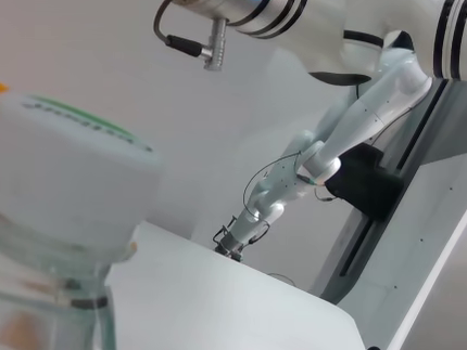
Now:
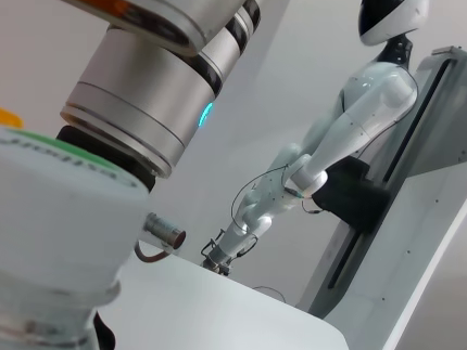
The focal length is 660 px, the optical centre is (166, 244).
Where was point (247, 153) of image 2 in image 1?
[259, 140]
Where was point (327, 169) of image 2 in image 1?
[340, 156]
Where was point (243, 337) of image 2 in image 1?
[254, 320]
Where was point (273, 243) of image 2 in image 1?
[284, 233]
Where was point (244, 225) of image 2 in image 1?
[256, 212]
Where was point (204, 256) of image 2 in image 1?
[216, 243]
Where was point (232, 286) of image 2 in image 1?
[245, 270]
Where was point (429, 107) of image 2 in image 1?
[444, 95]
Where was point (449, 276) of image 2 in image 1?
[462, 265]
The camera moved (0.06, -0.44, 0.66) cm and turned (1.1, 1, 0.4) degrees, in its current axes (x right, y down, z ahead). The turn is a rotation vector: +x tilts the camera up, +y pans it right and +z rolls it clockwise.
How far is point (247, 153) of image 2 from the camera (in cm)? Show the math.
Same point in image 1: (259, 140)
Lens distortion: small
Corrected for the turn = (259, 140) rotated by (-1.1, -1, -0.4) degrees = (246, 153)
Disparity in x = 246 - 247 = -1 px, too small to triangulate
Depth ≈ 256.7 cm
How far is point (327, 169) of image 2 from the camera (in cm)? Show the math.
Same point in image 1: (340, 156)
Lens distortion: small
Corrected for the turn = (340, 156) rotated by (-1.1, -1, -0.4) degrees = (327, 168)
Disparity in y = 168 - 169 = -1 px, too small to triangulate
Depth ≈ 188.3 cm
